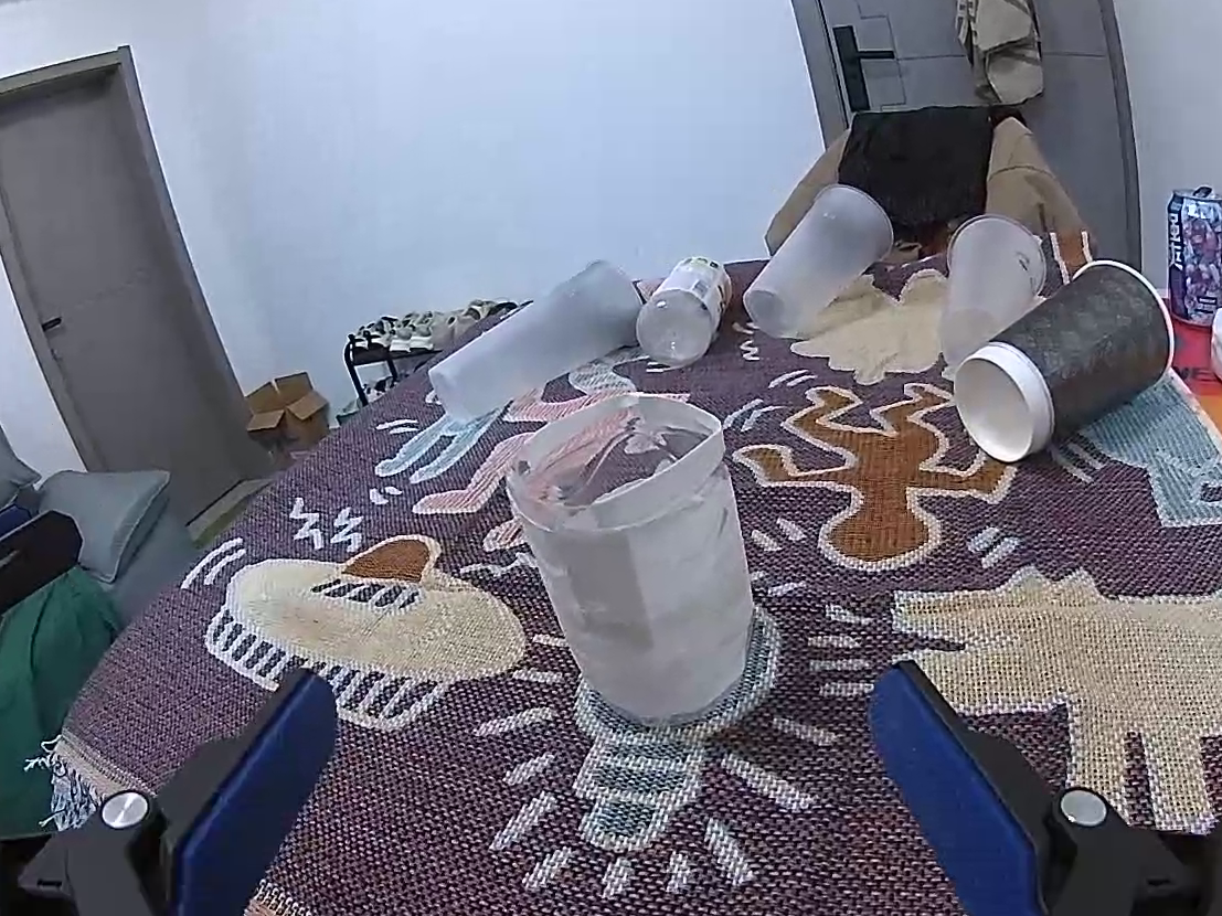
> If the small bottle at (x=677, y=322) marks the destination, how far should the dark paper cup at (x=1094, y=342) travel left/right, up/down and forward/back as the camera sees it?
left 19.8 centimetres; up 5.3 centimetres; forward 25.4 centimetres
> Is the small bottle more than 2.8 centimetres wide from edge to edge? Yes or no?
yes
